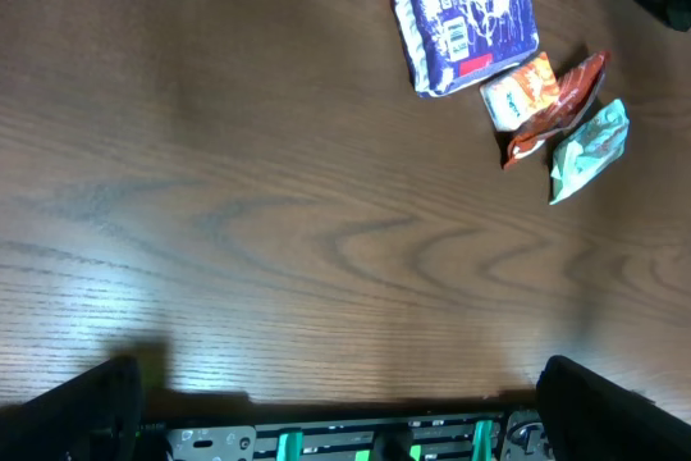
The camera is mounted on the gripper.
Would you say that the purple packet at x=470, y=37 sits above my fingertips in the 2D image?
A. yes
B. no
A

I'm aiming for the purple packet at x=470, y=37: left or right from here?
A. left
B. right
B

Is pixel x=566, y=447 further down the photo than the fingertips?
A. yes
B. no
A

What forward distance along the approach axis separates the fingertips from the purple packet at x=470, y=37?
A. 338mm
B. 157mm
A

